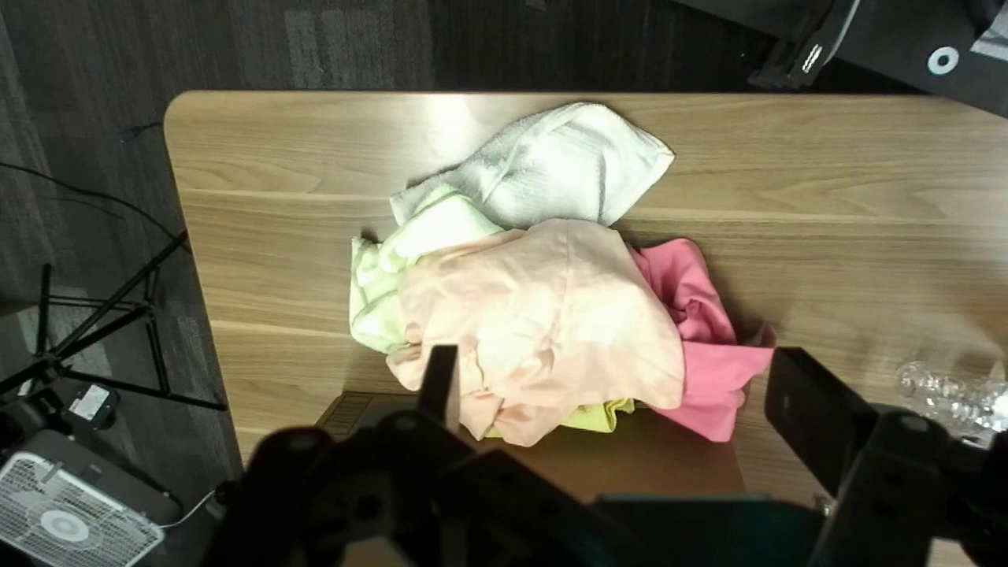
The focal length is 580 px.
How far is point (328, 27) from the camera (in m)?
1.273
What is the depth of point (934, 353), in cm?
58.1
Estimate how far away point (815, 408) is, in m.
0.136
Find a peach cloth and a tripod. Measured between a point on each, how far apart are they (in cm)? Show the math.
Peach cloth: at (537, 296), depth: about 52.0 cm
Tripod: at (47, 368), depth: about 132.7 cm
Offset across the image: about 109.6 cm
Depth offset = 132.7 - 52.0 = 80.7 cm
Distance = sqrt(offset across the image^2 + depth offset^2) = sqrt(109.6^2 + 80.7^2) = 136.1 cm
